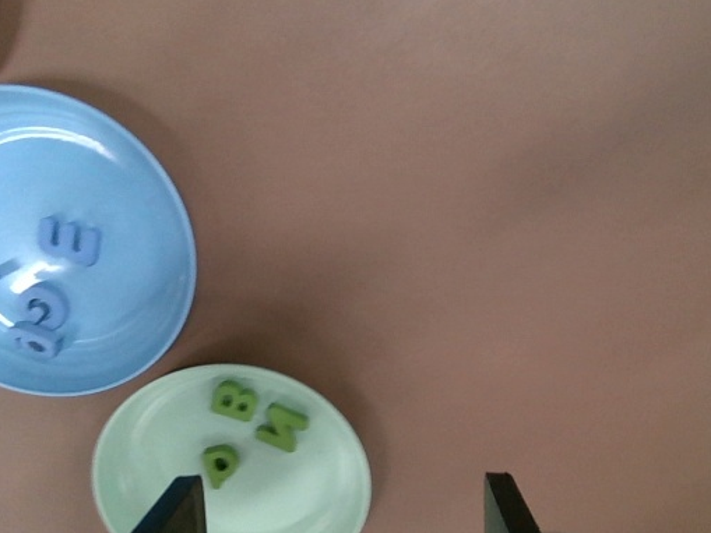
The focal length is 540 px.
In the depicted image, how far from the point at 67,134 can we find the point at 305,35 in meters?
0.159

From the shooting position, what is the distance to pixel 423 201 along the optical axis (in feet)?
1.178

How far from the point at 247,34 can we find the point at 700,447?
1.457ft

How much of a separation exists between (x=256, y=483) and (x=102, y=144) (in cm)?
26.5

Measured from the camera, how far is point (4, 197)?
356 millimetres

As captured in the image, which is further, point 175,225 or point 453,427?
point 453,427

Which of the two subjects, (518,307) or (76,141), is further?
(518,307)

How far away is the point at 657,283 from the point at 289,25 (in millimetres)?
300

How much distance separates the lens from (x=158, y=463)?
0.407 m

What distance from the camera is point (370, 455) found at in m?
0.408

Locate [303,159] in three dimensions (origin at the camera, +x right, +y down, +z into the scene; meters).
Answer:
(-0.033, -0.069, 0.354)

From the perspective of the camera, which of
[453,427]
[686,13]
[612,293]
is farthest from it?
[453,427]

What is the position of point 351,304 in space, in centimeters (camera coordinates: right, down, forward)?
(-0.3, 2.7, 37.8)

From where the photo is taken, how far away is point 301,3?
13.01 inches

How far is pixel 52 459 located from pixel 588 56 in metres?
0.475

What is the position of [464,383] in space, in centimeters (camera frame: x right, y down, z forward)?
(8.0, 8.6, 39.1)

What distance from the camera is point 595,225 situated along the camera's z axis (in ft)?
1.184

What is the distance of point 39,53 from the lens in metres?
0.340

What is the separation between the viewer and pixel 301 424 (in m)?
0.387

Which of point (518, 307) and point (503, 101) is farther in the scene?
point (518, 307)

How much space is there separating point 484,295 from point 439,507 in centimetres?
17.9

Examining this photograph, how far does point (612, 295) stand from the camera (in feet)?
1.225

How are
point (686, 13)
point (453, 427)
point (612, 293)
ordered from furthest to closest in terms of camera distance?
point (453, 427) → point (612, 293) → point (686, 13)
